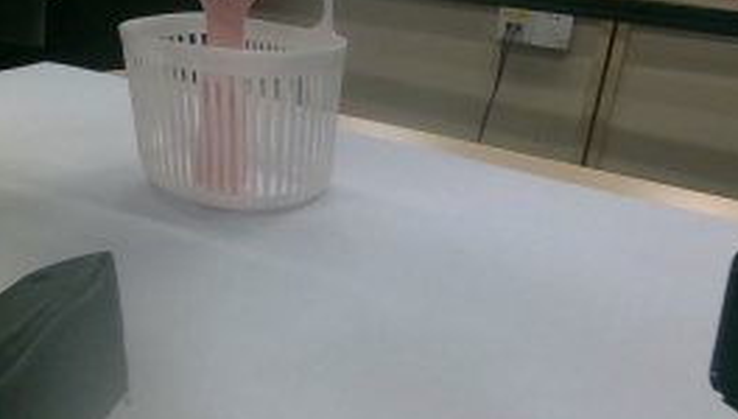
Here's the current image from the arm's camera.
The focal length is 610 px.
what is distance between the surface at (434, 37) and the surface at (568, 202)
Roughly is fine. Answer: Approximately 125 centimetres
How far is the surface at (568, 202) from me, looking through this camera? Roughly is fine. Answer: Approximately 39 centimetres
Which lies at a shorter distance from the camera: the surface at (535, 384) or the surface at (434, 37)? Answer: The surface at (535, 384)
